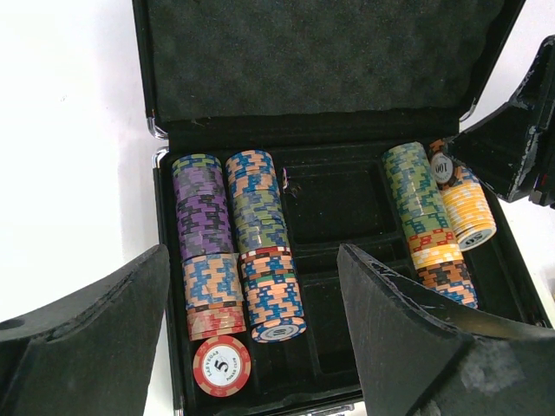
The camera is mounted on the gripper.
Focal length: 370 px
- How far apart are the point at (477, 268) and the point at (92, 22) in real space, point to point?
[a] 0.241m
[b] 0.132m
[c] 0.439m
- c
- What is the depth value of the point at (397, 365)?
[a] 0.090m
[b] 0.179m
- a
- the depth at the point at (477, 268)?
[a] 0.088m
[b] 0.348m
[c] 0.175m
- b
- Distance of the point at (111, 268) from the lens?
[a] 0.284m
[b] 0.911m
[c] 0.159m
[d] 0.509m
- a
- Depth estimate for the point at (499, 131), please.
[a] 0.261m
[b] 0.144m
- a
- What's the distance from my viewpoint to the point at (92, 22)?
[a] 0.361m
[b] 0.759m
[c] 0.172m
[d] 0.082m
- a
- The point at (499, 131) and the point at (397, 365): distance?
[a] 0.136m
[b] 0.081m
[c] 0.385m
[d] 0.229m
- d
